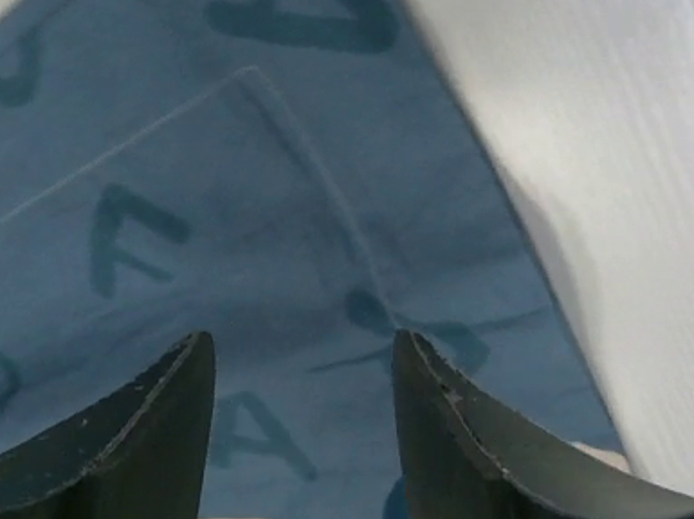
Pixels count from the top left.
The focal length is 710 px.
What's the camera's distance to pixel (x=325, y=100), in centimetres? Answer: Approx. 21.2 centimetres.
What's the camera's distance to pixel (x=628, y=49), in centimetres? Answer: Approx. 18.7 centimetres.
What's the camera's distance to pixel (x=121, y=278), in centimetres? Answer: Approx. 26.9 centimetres.
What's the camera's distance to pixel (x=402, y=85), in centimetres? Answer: Approx. 20.5 centimetres.
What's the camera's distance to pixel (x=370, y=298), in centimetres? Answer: Approx. 24.5 centimetres.
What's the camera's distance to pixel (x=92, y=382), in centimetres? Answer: Approx. 30.6 centimetres.
